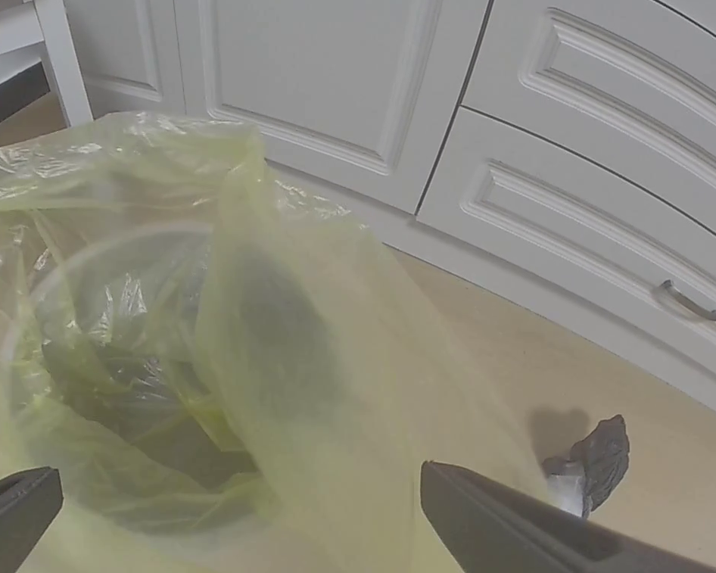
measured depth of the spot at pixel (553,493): 16 in
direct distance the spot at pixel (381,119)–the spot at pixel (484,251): 9 in
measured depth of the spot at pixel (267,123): 22 in
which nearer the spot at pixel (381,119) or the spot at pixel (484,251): The spot at pixel (381,119)
